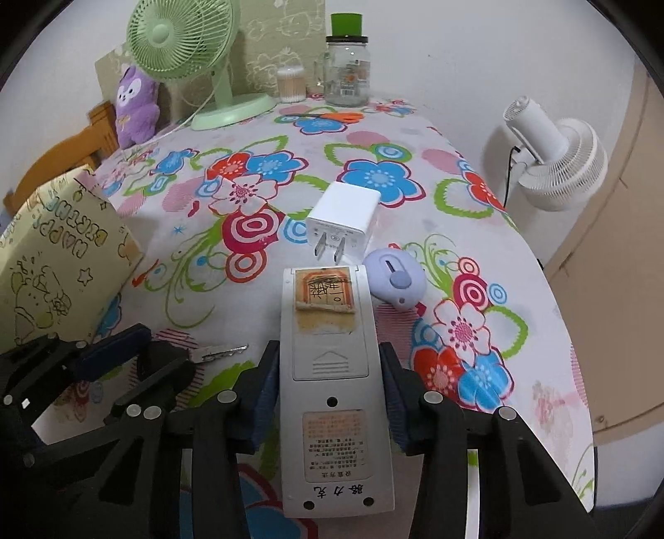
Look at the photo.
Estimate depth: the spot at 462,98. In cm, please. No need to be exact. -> 44
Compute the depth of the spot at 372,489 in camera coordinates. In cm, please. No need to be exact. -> 7
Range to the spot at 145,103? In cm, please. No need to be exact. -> 33
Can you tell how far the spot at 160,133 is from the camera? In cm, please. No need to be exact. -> 40
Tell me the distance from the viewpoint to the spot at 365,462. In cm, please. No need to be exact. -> 8
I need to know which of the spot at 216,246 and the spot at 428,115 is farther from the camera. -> spot at 428,115
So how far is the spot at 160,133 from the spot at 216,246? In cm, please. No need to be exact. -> 47
